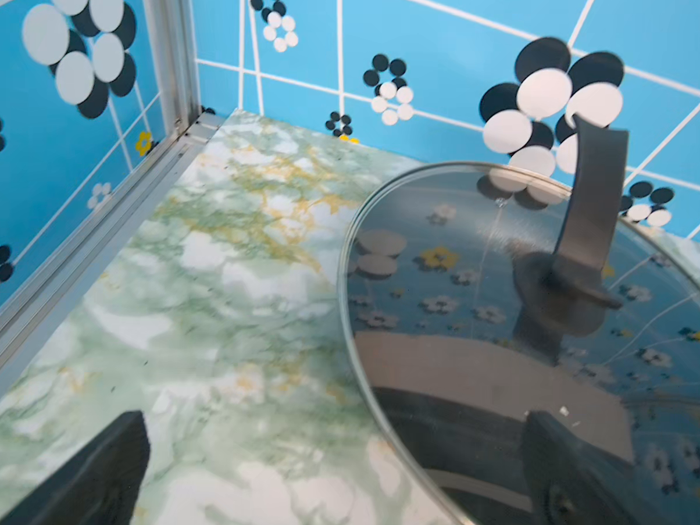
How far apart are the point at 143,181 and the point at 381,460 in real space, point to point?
39.0 cm
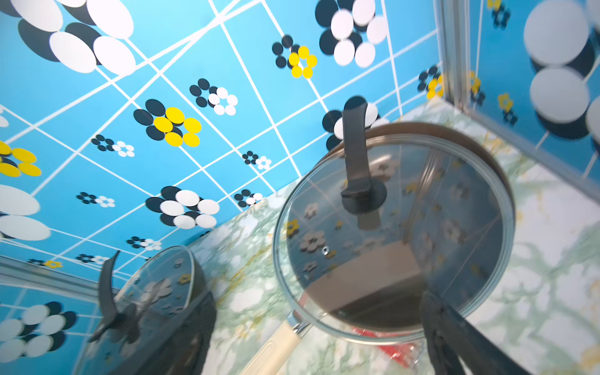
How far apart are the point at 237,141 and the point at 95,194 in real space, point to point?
36.9 cm
